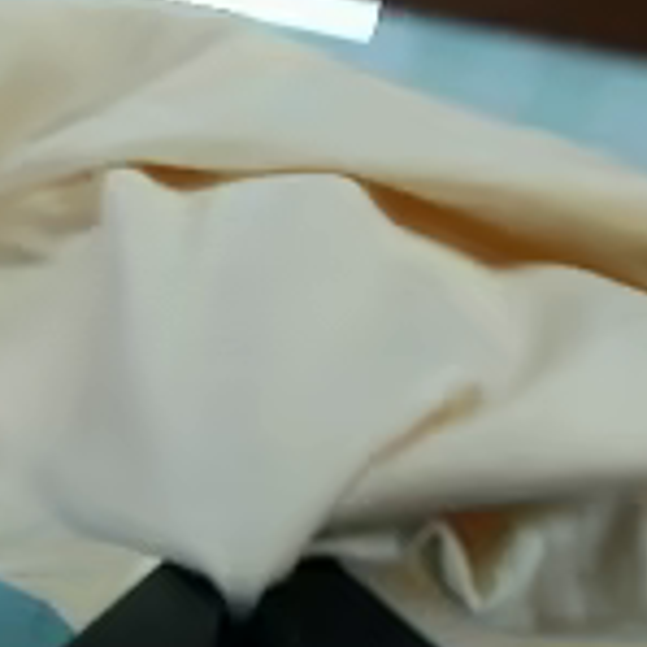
How far is point <258, 6> to point <206, 614>, in cm? Format: JSON
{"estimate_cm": 60.9}
How far is point <128, 610> to point <297, 618>, in cm? Format: JSON
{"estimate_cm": 2.5}
How far is point <392, 49> to point <141, 610>, in cm? Format: JSON
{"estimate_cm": 55.6}
From this vantage point, how far off is point <141, 610>, in cm? Format: JSON
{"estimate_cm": 14.4}
Which is closer: point <392, 49>, point <206, 614>? Format: JSON
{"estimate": "point <206, 614>"}
